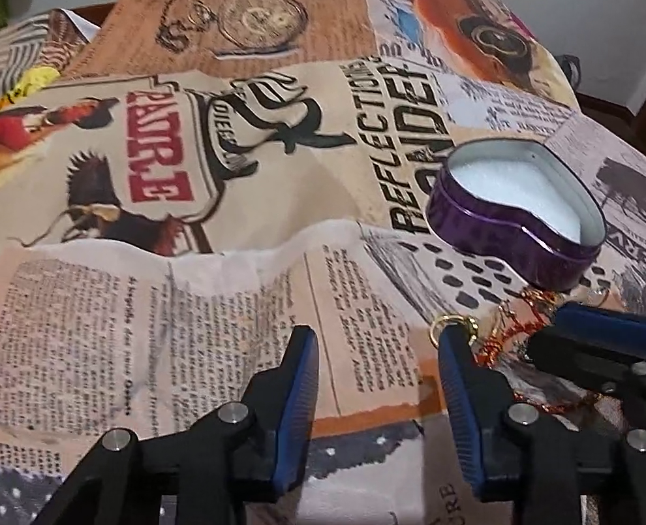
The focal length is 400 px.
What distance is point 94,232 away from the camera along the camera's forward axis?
178 millimetres

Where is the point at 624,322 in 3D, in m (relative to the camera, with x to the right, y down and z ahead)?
(0.114, 0.026, 0.121)

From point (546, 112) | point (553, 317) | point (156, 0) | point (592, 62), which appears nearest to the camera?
point (553, 317)

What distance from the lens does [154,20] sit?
0.45 metres

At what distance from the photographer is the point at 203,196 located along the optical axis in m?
0.22

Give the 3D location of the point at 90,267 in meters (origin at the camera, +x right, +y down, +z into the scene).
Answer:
(-0.110, 0.004, 0.165)

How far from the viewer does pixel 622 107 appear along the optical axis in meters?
1.66

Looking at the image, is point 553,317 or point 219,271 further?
point 219,271

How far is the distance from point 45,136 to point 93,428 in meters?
0.20

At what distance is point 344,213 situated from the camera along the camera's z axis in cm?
20.0

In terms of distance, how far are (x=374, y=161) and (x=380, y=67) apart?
12.7 centimetres

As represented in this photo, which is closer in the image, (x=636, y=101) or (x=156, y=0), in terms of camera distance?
(x=156, y=0)

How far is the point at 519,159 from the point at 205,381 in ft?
0.71

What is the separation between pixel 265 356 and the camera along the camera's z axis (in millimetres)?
149

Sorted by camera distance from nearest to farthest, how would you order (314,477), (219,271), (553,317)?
(314,477) → (553,317) → (219,271)

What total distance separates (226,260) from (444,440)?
12.6cm

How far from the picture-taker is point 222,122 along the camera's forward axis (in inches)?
10.60

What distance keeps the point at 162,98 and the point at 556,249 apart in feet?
0.90

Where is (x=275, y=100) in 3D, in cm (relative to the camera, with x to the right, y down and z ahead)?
(-4.2, -13.2, 30.9)

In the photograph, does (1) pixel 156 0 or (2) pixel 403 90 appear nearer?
(2) pixel 403 90

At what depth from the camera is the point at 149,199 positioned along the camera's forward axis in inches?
8.18

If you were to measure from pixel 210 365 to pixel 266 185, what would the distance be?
0.345 ft

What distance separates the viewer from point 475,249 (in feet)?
0.67
